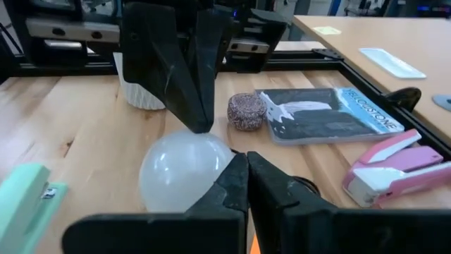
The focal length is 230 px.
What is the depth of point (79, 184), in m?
0.270
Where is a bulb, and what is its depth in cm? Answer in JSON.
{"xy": [188, 157], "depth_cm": 11.8}
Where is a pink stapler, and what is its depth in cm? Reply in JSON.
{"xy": [393, 171], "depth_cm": 26.8}
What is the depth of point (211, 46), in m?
0.146
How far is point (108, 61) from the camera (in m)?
0.472
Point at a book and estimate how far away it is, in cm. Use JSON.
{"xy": [315, 116], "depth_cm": 38.8}
